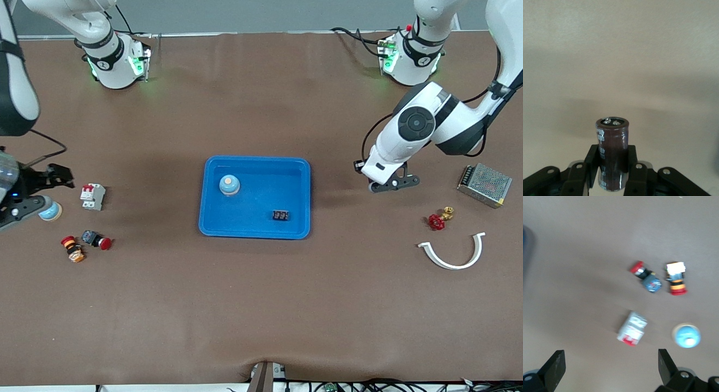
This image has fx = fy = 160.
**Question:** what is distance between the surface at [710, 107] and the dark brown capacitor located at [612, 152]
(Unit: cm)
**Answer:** 16.9 cm

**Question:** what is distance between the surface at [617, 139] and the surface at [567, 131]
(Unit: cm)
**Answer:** 15.1 cm

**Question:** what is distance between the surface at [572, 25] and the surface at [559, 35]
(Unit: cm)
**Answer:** 2.3 cm

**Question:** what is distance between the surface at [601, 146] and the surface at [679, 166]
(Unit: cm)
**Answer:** 18.2 cm

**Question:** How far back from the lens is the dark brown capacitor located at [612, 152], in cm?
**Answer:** 12.9 cm

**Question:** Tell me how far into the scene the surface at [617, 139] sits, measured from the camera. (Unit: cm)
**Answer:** 12.7 cm

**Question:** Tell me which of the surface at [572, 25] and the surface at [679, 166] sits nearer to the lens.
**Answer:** the surface at [572, 25]

